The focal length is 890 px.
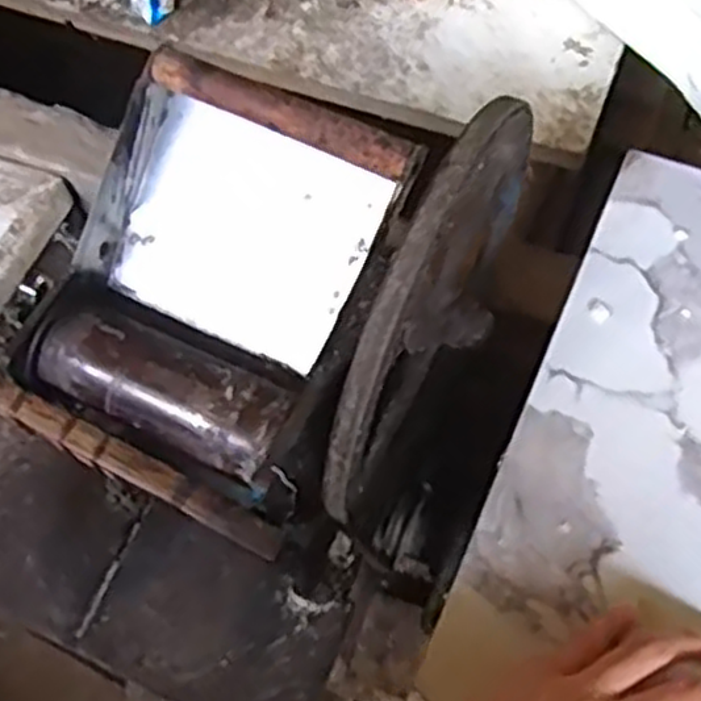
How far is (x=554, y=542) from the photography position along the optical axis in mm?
468

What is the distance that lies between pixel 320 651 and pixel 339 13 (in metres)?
0.646

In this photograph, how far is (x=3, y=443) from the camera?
29.40 inches

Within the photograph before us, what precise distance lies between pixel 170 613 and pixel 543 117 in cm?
56.6

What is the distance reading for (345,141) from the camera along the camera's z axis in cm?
47.1

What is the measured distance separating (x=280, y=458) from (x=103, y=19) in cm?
70.0

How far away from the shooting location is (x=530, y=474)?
1.596ft

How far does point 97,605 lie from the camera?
69.0 centimetres

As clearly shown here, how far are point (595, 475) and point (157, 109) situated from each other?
32.7cm

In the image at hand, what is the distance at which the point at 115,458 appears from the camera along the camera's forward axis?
1.628 ft

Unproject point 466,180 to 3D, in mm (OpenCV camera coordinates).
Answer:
(54, -81, 415)

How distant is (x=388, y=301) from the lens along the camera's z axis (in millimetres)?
402

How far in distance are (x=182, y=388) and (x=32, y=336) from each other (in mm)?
95

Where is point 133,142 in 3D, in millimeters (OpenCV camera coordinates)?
(-129, -124, 517)

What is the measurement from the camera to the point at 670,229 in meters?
0.554

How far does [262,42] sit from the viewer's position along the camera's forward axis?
0.922 m

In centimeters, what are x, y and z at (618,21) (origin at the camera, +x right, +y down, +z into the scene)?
(27.4, -33.7, 88.6)
